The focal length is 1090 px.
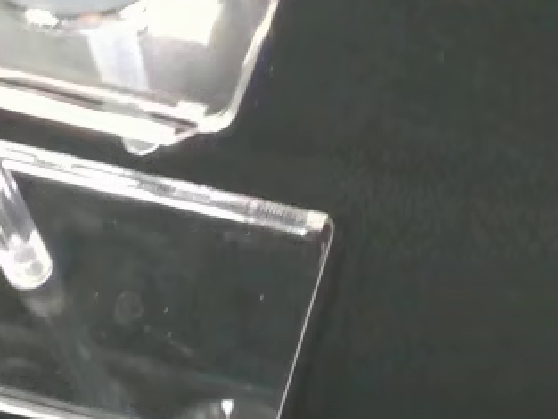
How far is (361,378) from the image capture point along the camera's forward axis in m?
0.37

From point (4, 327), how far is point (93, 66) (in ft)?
0.64

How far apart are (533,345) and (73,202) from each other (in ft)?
0.58

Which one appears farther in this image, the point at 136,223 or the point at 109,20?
the point at 136,223

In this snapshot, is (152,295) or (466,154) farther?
(466,154)

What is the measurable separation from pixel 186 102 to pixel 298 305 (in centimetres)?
18.9

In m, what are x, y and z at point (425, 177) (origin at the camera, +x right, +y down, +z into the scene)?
(0.056, -0.012, 0.412)

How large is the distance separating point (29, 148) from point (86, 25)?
21.5 cm

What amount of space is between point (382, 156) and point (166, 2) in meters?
0.21

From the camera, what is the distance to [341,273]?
0.39m

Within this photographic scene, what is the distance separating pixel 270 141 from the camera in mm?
423

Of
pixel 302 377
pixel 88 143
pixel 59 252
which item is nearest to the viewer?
pixel 302 377

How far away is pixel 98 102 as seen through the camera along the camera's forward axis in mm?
210

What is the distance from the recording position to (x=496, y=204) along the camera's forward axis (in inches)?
15.96

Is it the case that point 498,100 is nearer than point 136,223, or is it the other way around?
point 136,223

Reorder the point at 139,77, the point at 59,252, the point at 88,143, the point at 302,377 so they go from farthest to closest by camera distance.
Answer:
the point at 88,143 → the point at 59,252 → the point at 302,377 → the point at 139,77

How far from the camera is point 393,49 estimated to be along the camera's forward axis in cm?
44.4

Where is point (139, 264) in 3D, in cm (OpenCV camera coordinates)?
(-5.0, 2.0, 39.5)

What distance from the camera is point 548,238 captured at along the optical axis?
39.7 centimetres

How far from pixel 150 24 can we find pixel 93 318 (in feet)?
0.62

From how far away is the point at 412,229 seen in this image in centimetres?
40.1

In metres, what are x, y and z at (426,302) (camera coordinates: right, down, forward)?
(0.053, 0.033, 0.386)

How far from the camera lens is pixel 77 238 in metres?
0.40
